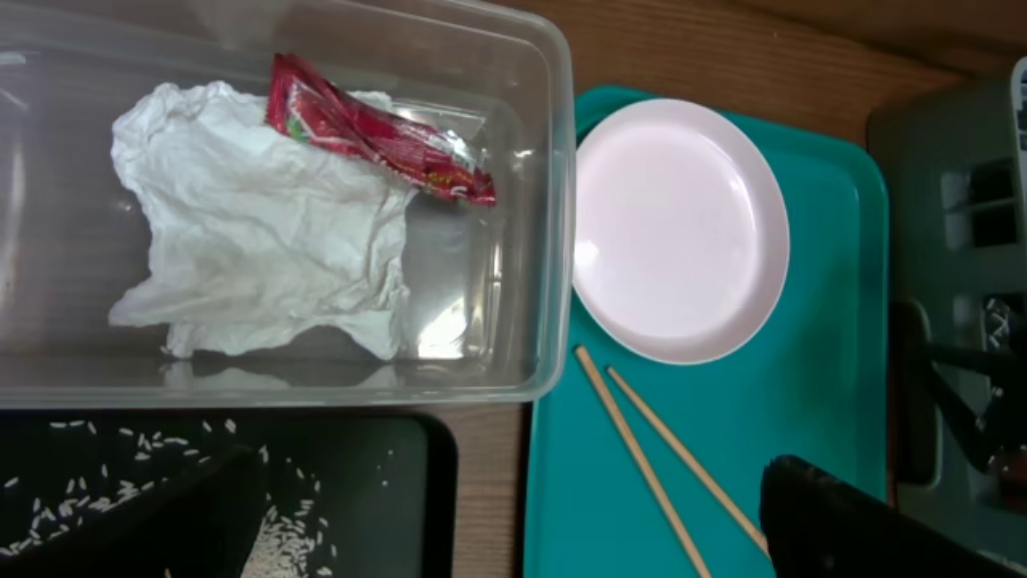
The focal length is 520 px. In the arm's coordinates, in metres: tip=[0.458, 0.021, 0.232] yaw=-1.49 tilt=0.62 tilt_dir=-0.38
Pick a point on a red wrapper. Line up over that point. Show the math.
Red wrapper: pixel (315, 113)
Where the gripper would land: (402, 386)
Offset right in the image ≈ -0.050 m
Offset up in the image ≈ 0.146 m
Image right, in the arm's axes = (cos(yaw), sin(yaw)) = (cos(-1.49), sin(-1.49)) = (0.081, -0.997)
Image up, in the arm's axes = (-sin(yaw), cos(yaw)) = (0.997, 0.081)
Move = offset right * image right + offset up * image up = -0.050 * (0.081, -0.997) + 0.146 * (0.997, 0.081) = (0.142, 0.062) m
Target = tip + move = (0.458, 0.021) + (0.142, 0.062) = (0.600, 0.083) m
Length of the move = sqrt(0.142^2 + 0.062^2) = 0.155 m
Lined up to begin with (within 0.02 m)? 0.155 >= 0.02, so no
